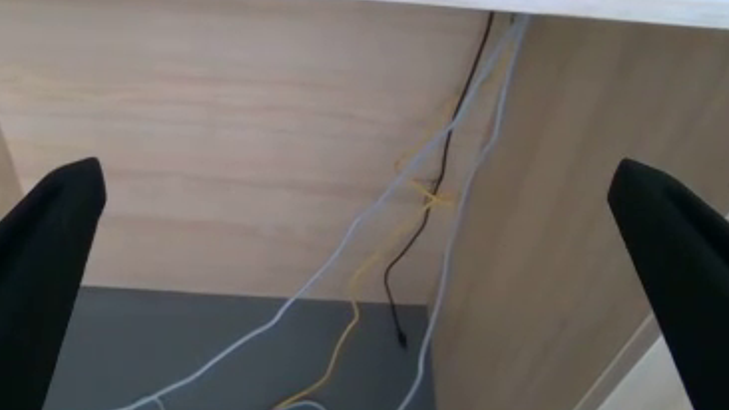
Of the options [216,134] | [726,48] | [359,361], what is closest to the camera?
[726,48]

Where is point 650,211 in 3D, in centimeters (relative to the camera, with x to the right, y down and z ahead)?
(5.1, 0.1, 12.2)

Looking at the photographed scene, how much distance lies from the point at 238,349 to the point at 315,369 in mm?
138

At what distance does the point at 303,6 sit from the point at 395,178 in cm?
30.3

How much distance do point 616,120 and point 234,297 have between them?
31.24 inches

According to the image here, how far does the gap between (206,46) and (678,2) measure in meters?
0.58

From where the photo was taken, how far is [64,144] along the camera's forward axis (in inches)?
35.42

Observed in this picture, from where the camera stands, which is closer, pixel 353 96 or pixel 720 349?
pixel 720 349

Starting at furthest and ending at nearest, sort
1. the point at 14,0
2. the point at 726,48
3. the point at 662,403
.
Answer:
the point at 14,0
the point at 662,403
the point at 726,48

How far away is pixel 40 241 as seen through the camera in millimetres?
97

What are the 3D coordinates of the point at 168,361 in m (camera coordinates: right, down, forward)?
(-0.334, 0.266, 1.086)

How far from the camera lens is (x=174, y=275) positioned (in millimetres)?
1137

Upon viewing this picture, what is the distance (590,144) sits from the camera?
0.61 m

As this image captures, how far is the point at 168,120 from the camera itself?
877mm

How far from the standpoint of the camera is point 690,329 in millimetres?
109

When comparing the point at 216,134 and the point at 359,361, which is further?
the point at 359,361

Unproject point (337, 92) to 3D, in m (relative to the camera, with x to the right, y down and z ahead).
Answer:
(-0.037, -0.145, 0.855)

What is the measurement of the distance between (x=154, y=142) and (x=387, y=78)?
33.8cm

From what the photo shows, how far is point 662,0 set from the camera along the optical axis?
336 millimetres

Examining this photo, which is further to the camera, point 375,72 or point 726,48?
point 375,72

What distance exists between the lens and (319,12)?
77.4cm

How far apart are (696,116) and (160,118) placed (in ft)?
2.13

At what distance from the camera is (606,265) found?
577 mm
